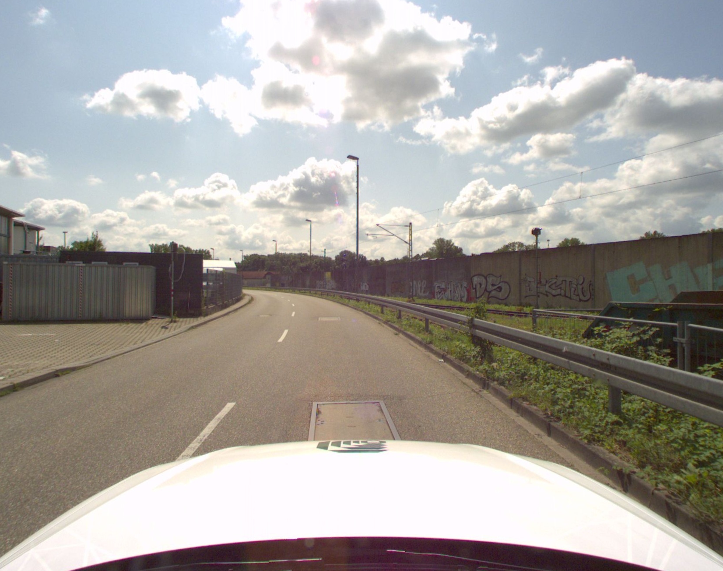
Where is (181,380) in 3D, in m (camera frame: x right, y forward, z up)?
(-2.96, 6.88, -1.53)

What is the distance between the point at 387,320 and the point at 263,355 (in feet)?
23.8

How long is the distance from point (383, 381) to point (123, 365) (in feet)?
17.3

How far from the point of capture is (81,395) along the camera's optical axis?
6036mm

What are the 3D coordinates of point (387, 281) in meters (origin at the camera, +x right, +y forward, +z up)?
(3.11, 53.31, 0.54)

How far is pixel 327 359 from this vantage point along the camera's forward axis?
27.8 feet

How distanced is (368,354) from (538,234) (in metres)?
20.3

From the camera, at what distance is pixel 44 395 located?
19.8 ft

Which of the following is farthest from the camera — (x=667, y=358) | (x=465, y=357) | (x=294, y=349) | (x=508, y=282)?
(x=508, y=282)

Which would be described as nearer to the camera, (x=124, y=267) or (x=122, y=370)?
(x=122, y=370)

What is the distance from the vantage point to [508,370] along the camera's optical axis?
20.2ft

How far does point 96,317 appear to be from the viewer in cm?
1647

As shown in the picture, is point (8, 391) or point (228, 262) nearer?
point (8, 391)

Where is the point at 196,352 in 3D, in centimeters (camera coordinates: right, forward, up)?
(-384, 974, -154)

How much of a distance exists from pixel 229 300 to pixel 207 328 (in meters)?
12.7

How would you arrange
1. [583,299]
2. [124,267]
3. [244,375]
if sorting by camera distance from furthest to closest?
[583,299]
[124,267]
[244,375]

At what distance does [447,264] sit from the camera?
39.9 m

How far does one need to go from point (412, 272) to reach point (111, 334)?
3632 centimetres

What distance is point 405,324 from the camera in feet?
44.6

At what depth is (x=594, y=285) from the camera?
25.5 metres

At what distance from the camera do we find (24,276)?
15481 mm

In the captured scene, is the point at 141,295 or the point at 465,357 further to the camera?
the point at 141,295

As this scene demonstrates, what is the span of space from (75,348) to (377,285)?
47.2 metres
